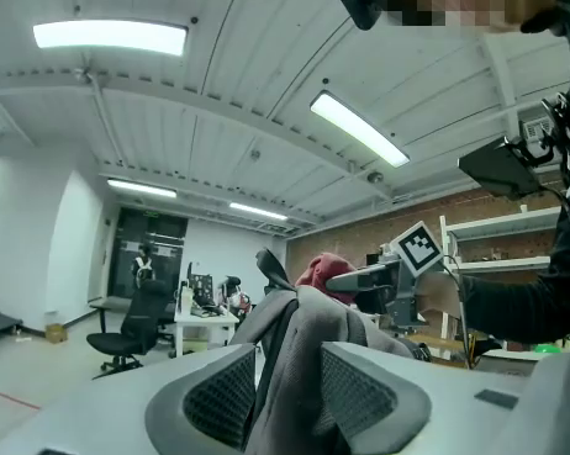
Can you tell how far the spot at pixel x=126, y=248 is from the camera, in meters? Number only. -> 3.79
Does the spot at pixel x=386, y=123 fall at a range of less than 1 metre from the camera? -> no
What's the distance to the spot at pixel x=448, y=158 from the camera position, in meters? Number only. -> 2.06
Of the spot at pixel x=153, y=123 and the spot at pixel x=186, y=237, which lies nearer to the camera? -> spot at pixel x=153, y=123
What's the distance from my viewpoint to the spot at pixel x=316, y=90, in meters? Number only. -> 1.63
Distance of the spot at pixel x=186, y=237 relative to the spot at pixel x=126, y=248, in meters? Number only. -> 1.57
